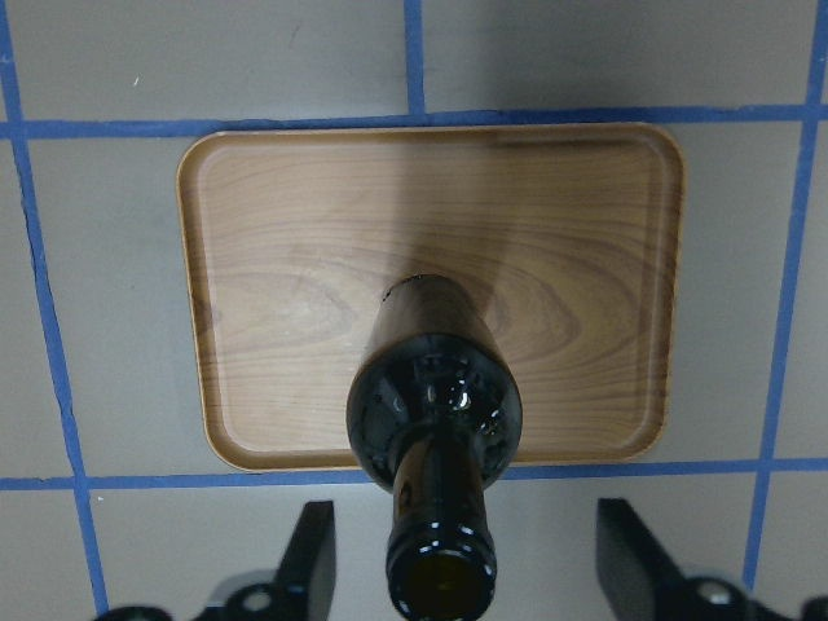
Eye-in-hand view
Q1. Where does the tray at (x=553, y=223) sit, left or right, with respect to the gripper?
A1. right

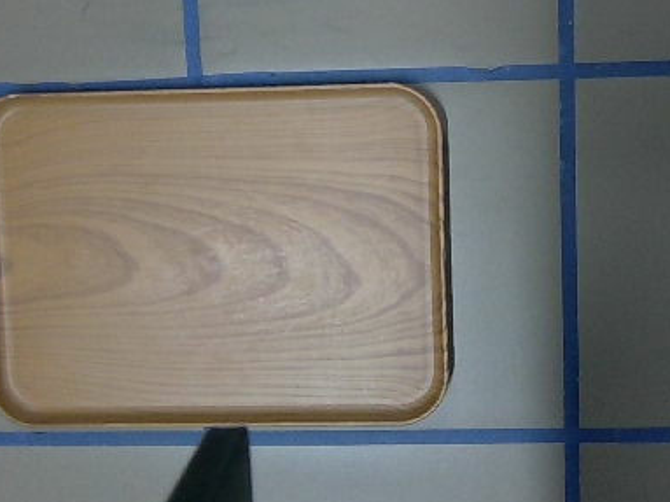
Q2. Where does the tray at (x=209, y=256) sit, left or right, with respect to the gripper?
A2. left

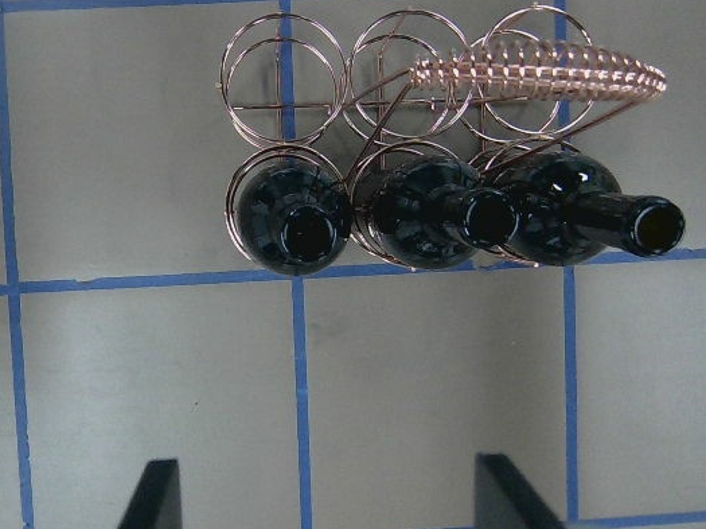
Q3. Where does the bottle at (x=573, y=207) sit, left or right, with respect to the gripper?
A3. right

